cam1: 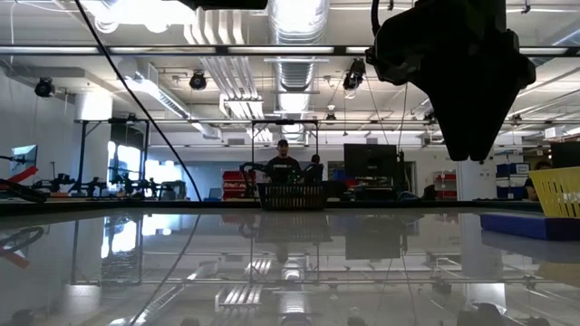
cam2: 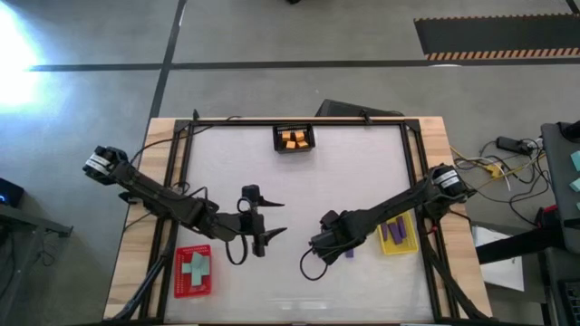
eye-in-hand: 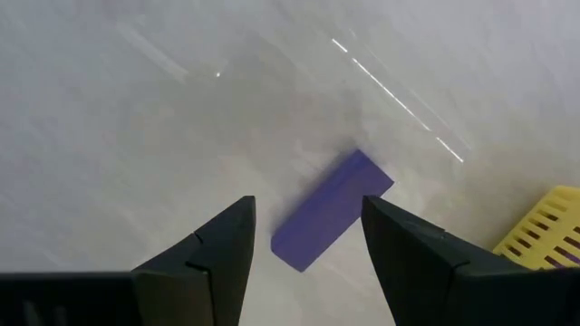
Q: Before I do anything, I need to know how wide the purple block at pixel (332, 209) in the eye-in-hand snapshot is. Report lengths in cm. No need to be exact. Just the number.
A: 3
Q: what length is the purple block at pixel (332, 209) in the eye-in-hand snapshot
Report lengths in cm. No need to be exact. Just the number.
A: 7
